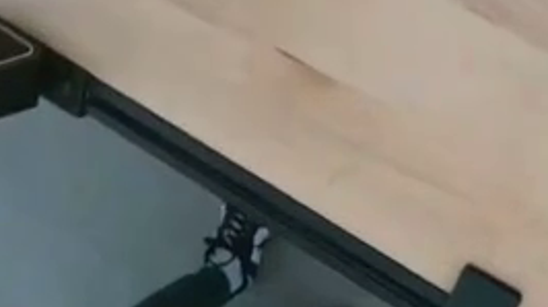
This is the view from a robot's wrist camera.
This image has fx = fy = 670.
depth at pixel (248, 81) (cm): 28.3
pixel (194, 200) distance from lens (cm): 96.8
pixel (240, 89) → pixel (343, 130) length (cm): 4.9
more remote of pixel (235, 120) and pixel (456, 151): pixel (235, 120)
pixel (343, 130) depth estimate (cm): 26.7
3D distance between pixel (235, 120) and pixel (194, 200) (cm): 68.8
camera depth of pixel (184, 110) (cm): 30.5
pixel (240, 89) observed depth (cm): 28.7
